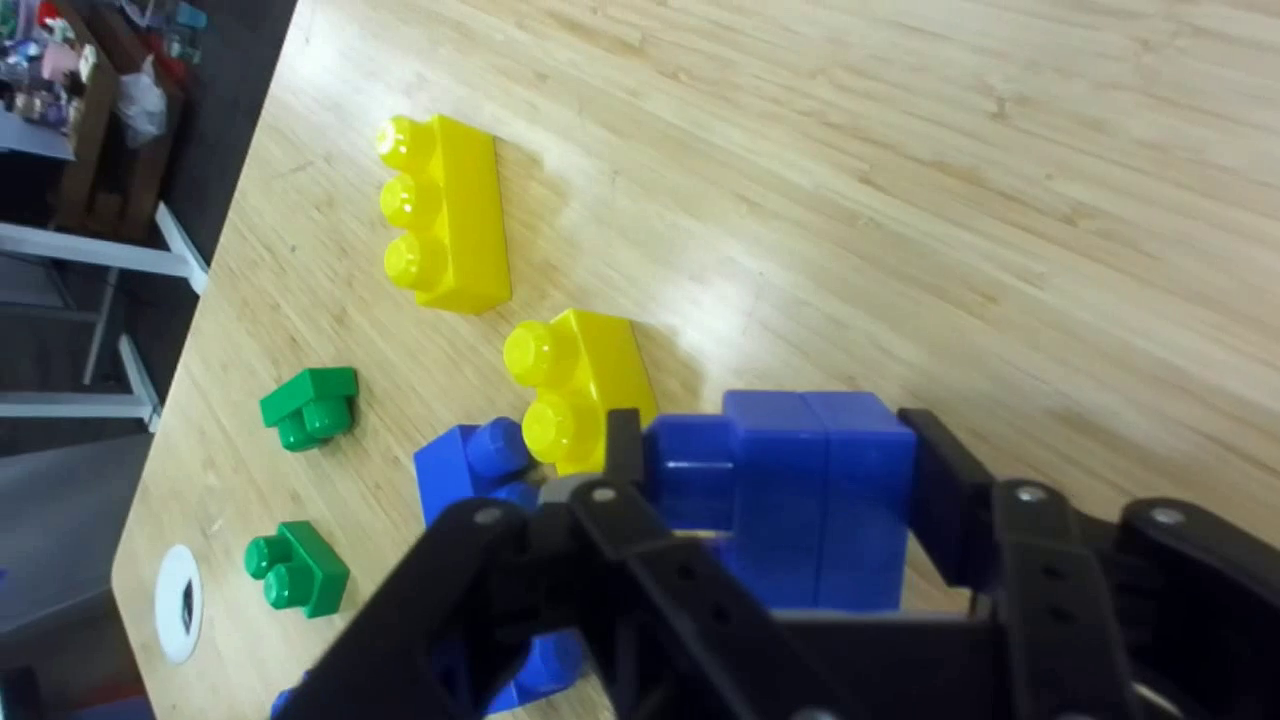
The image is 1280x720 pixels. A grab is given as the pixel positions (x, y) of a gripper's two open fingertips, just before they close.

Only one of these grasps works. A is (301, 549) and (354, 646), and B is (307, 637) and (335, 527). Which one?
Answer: B

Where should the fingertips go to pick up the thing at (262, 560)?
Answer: [[301, 623], [324, 514]]

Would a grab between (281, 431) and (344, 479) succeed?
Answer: No

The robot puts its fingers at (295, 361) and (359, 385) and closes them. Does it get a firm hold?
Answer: No

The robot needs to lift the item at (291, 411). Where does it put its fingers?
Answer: [[308, 359], [330, 474]]

